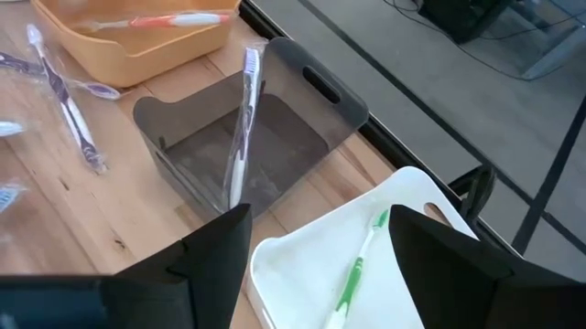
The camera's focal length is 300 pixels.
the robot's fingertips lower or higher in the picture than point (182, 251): higher
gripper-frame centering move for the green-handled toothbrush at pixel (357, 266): right by 0.054 m / down by 0.143 m
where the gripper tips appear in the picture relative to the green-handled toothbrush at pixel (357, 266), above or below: above
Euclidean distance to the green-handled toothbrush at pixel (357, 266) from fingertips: 0.212 m
